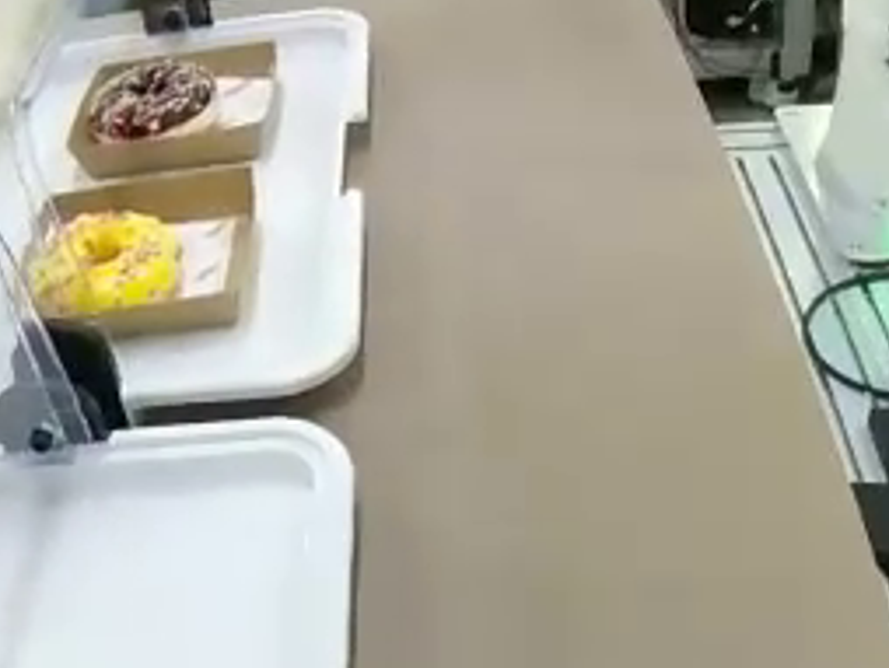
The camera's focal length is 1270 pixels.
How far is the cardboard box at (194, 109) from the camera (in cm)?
91.3
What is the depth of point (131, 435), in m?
0.639
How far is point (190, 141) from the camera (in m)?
0.840
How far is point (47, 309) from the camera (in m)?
0.717
